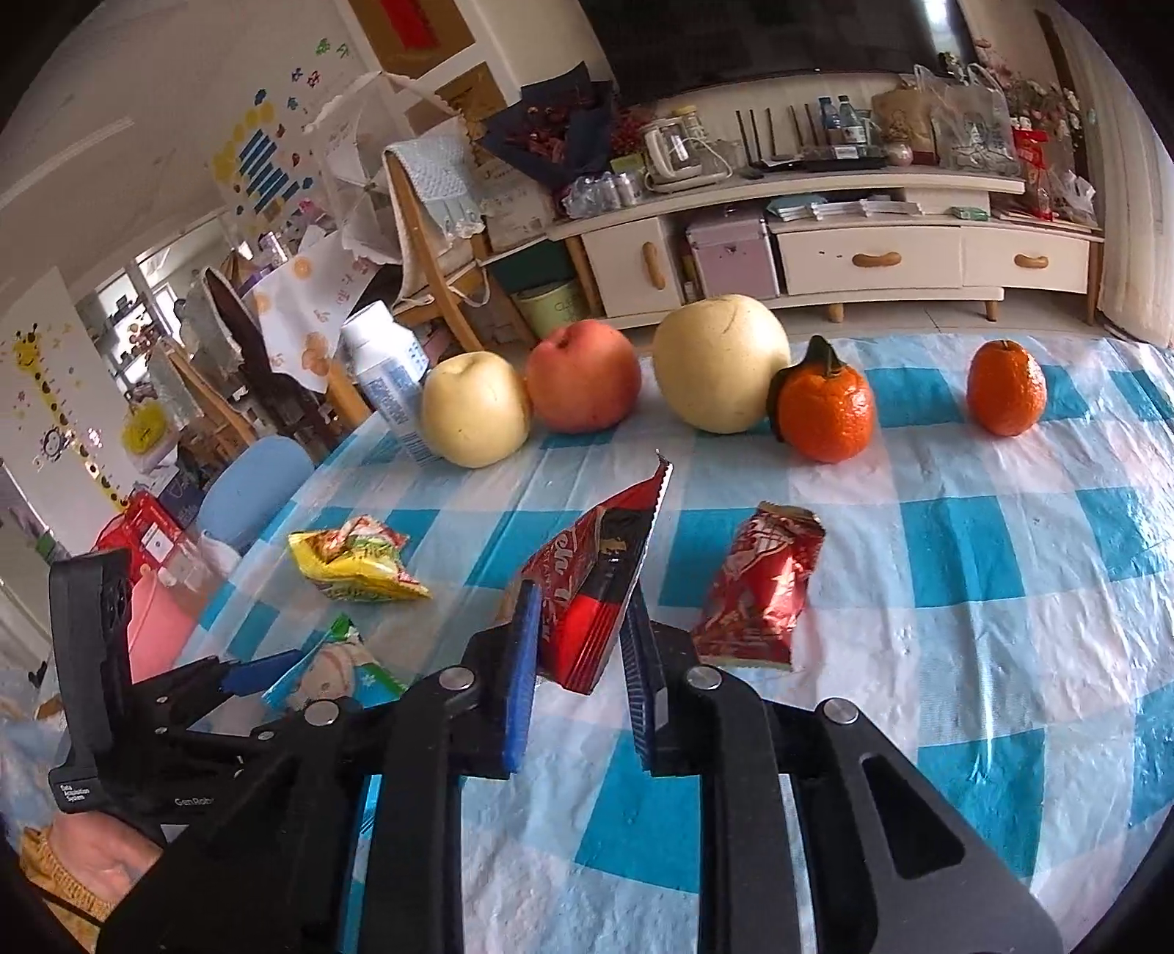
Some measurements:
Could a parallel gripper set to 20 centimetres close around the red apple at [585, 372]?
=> yes
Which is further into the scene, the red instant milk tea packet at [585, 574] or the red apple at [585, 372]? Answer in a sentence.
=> Of the red instant milk tea packet at [585, 574] and the red apple at [585, 372], the one with the larger depth is the red apple.
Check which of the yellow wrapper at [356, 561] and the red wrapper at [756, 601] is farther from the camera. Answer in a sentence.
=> Between the red wrapper at [756, 601] and the yellow wrapper at [356, 561], the one that lies farther from the camera is the yellow wrapper.
